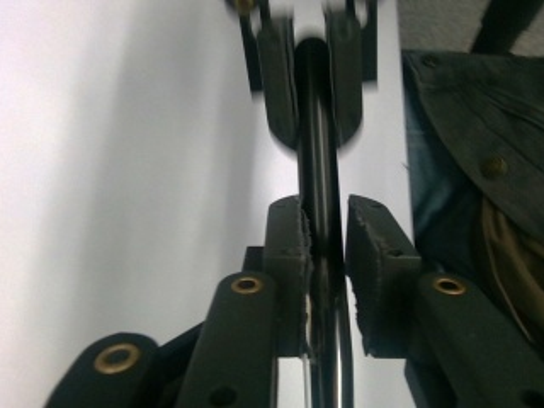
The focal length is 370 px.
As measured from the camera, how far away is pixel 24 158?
20.4 cm

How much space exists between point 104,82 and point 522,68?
1.024 feet

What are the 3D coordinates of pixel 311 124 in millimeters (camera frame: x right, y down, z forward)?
(11, -21, 96)

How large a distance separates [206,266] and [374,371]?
0.320 feet

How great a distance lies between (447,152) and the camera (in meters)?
0.282

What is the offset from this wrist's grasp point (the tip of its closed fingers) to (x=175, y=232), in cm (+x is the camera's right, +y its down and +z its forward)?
(-6.6, 0.8, 8.1)

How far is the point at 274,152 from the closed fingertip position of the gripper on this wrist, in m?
0.100

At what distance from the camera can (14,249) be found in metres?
0.192

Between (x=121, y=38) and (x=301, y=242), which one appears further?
(x=121, y=38)

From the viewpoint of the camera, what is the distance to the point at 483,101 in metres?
0.281

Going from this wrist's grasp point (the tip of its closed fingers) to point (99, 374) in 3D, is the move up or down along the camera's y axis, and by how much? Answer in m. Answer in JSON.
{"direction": "down", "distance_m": 0.019}

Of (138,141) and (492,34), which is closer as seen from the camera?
(138,141)

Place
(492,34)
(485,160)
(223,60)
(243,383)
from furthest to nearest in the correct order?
(492,34) → (485,160) → (223,60) → (243,383)

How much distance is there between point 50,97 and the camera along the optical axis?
213 mm

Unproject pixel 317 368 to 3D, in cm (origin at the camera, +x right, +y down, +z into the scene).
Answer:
(1.1, 3.9, 8.8)

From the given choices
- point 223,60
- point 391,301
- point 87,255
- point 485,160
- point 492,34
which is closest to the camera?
point 391,301

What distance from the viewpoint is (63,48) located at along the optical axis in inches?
8.70

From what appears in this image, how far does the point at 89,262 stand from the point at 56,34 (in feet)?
0.456

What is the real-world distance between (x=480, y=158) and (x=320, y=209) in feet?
0.735

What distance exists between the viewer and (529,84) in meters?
0.275

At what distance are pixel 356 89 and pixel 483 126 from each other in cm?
23.0

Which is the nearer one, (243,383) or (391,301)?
(243,383)

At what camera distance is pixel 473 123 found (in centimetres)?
27.5

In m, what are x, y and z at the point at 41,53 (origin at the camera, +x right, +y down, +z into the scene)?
(-0.134, -0.088, 0.220)

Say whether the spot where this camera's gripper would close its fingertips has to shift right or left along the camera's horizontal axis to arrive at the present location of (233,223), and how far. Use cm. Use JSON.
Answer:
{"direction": "left", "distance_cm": 3.6}

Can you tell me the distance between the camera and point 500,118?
0.886 ft

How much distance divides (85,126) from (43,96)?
1.27 inches
